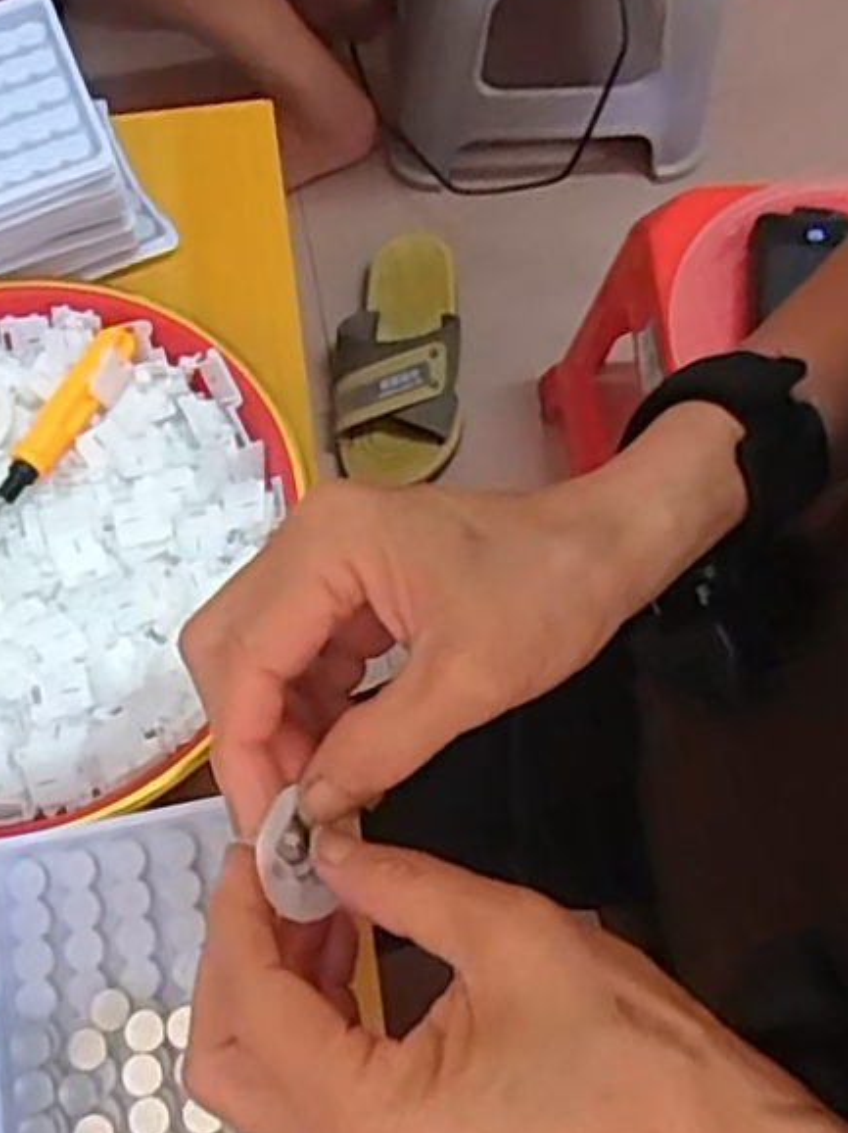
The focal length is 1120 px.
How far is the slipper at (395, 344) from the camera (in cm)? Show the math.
Opposite edges: (398, 237), (398, 486)
Actual span across the view ≈ 22.6 cm
Span in pixels = 486 - 237 = 249 px
Depth = focal length · actual span / span in pixels = 1120 · 22.6 / 249 = 101.7 cm
